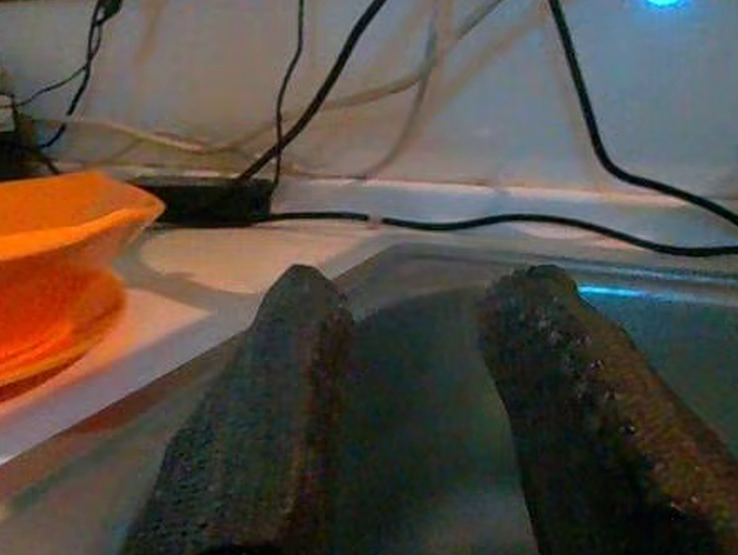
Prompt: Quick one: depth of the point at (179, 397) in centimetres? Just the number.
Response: 26.4

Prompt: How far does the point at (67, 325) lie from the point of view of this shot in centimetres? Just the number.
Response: 28.2

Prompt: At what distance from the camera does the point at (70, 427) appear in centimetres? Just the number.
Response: 24.0

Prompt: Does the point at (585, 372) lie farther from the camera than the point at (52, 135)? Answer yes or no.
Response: No.

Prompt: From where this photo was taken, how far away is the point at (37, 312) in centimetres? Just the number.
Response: 25.8

